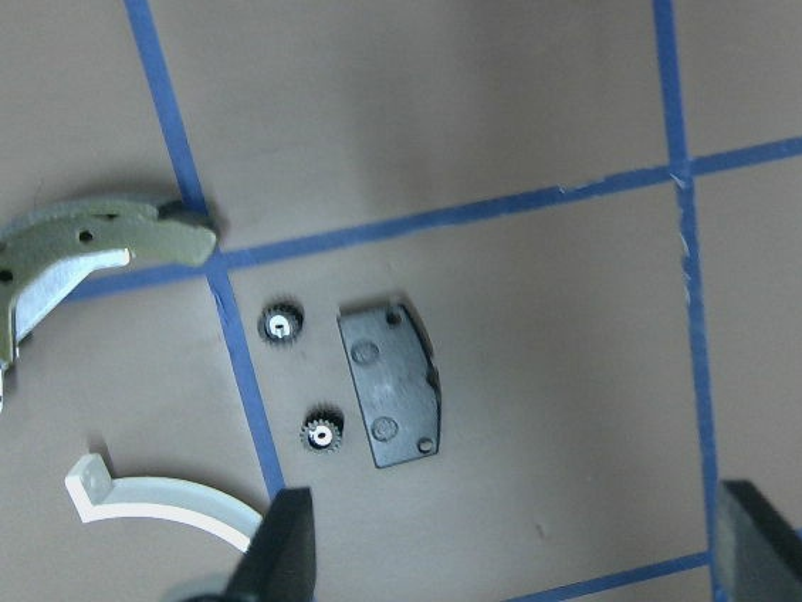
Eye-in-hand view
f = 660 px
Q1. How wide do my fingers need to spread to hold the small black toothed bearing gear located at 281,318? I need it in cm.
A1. 2.5 centimeters

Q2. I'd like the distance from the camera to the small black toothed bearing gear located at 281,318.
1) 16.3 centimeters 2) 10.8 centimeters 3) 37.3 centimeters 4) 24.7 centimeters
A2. 3

